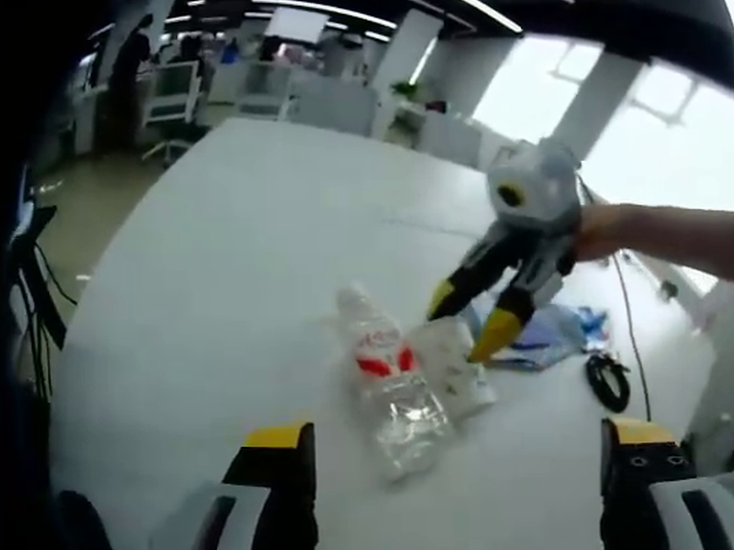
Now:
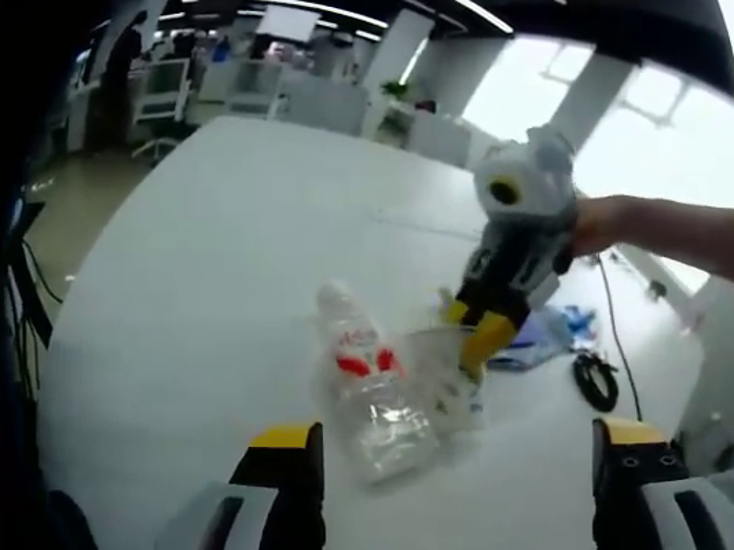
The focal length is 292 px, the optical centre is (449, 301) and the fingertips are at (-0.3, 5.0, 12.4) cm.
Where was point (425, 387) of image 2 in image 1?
[443, 387]
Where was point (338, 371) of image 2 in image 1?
[359, 372]
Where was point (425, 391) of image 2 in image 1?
[443, 390]
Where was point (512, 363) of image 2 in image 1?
[525, 364]
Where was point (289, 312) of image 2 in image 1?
[304, 314]
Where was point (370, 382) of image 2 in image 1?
[391, 383]
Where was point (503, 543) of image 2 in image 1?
[513, 540]
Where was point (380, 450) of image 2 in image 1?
[398, 448]
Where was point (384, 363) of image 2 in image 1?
[404, 364]
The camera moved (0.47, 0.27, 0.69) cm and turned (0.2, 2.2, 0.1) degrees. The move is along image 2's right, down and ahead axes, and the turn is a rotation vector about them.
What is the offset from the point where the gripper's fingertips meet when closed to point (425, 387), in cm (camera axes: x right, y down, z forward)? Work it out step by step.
Match in image 1: (443, 387)
Lens distortion: small
Without the rotation = (443, 387) rotated by (-0.2, -2.2, -0.1) degrees = (432, 388)
Parallax in x = 432 − 425 = 7 px, too small to triangulate
Estimated depth ≈ 22.1 cm
Right of the camera ≈ -1.9 cm
Down from the camera ≈ 6.8 cm
Offset = (right, down, depth) − fingertips = (-1.9, 6.8, 22.1) − (-0.3, 5.0, 12.4) = (-1.6, 1.8, 9.7) cm
Between the fingers? no
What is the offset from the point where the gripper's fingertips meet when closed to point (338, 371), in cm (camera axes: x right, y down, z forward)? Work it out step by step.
Match in image 1: (359, 372)
Lens distortion: small
Without the rotation = (359, 372) rotated by (-0.2, -2.2, -0.1) degrees = (347, 374)
Parallax in x = 347 − 338 = 9 px, too small to triangulate
Estimated depth ≈ 19.9 cm
Right of the camera ≈ -8.1 cm
Down from the camera ≈ 5.2 cm
Offset = (right, down, depth) − fingertips = (-8.1, 5.2, 19.9) − (-0.3, 5.0, 12.4) = (-7.8, 0.2, 7.5) cm
Between the fingers? no
